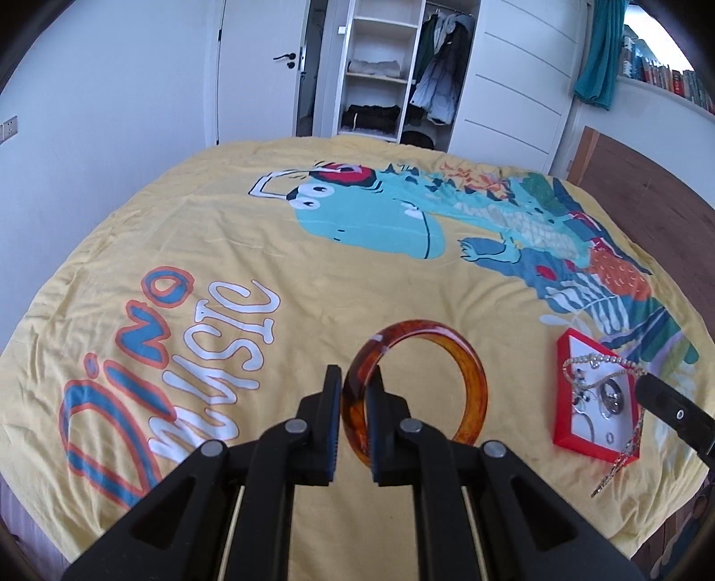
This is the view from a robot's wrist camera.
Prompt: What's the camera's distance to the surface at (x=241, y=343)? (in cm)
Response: 32.0 centimetres.

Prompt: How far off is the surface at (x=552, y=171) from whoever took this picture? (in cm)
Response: 131.1 centimetres.

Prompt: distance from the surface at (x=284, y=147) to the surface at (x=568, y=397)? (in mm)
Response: 1134 millimetres.

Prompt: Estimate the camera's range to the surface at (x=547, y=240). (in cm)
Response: 64.7 centimetres.

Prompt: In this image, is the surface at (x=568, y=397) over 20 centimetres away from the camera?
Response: Yes.

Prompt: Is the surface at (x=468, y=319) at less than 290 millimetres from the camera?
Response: No.

